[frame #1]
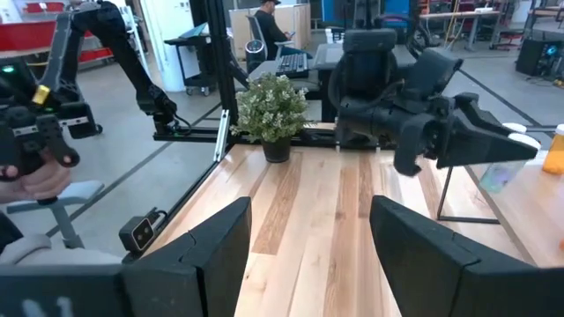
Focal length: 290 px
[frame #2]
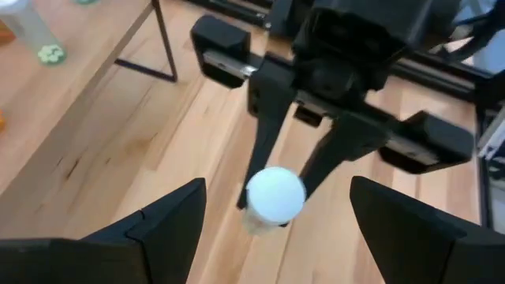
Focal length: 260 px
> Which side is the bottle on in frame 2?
Left.
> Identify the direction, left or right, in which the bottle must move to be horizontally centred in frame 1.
Left.
